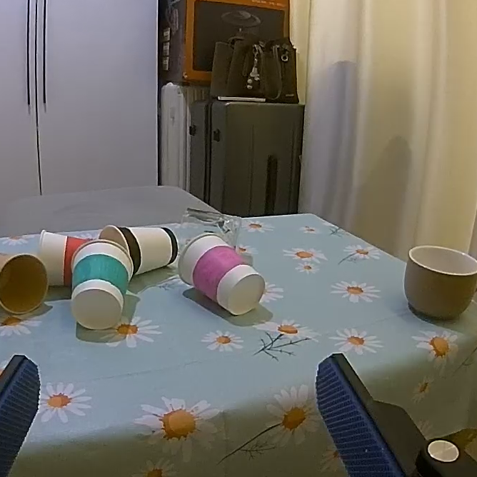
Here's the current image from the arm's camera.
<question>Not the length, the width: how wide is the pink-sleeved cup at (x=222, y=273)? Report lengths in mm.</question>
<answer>63 mm, roughly.</answer>
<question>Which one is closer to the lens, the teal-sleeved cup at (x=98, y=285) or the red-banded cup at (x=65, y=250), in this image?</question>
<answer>It's the teal-sleeved cup.</answer>
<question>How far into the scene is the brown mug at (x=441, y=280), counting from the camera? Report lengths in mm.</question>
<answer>Roughly 444 mm from the viewpoint.</answer>
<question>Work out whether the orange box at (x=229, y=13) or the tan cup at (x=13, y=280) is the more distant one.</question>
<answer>The orange box is deeper.</answer>
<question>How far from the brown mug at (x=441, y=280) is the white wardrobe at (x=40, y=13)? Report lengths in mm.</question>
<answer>1654 mm</answer>
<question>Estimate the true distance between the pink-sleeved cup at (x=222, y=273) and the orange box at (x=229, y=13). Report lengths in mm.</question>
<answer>I'd say 1304 mm.</answer>
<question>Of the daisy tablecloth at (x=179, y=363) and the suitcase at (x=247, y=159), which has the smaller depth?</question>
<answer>the daisy tablecloth</answer>
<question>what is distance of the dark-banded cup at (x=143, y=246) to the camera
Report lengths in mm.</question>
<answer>Around 567 mm.</answer>
